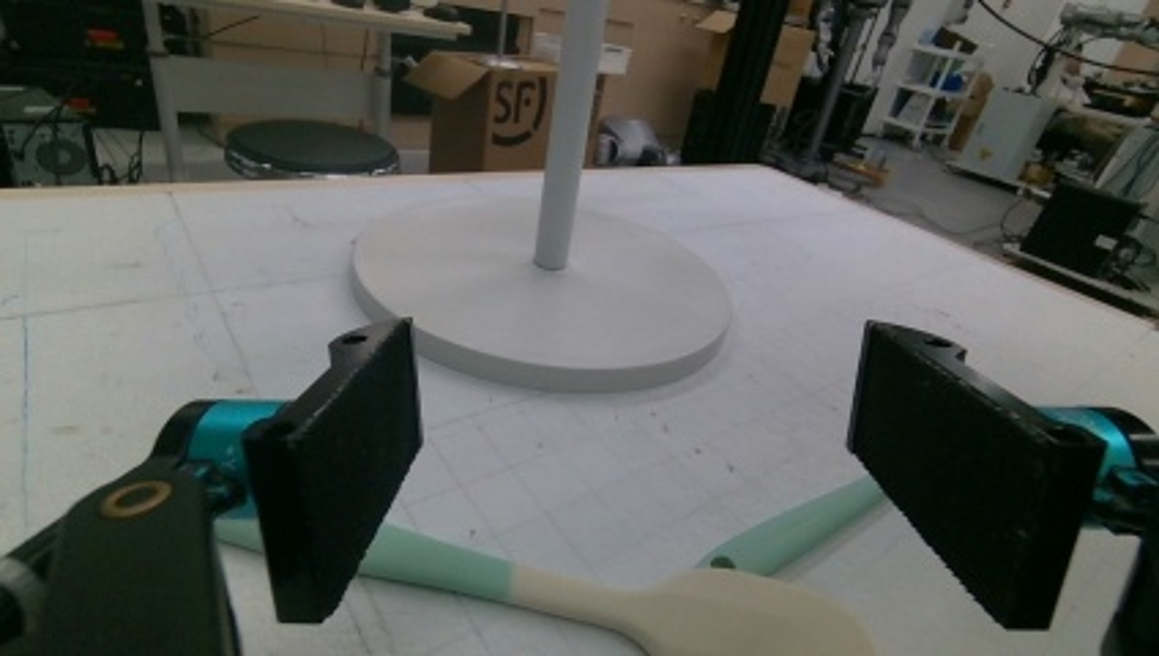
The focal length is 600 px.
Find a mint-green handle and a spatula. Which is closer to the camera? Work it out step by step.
Mint-green handle: at (777, 539), depth: about 19.6 cm
Spatula: at (717, 610), depth: about 16.7 cm
Comparison: 16.7 < 19.6
Closer to the camera: spatula
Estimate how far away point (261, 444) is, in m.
0.063
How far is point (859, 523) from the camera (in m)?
0.217
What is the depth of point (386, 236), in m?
0.329
